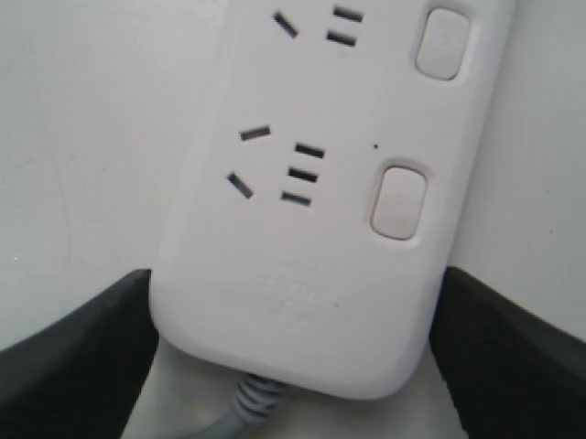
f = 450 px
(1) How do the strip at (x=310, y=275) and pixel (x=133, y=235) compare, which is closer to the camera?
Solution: The strip at (x=310, y=275).
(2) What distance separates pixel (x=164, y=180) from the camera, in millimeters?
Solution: 139 millimeters.
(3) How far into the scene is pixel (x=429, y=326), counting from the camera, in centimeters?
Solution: 11.3 centimeters.
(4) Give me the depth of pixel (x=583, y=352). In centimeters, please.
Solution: 7.6 centimeters.
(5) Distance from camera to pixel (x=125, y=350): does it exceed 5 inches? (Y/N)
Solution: N.
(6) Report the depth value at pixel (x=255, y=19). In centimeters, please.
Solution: 11.4 centimeters.
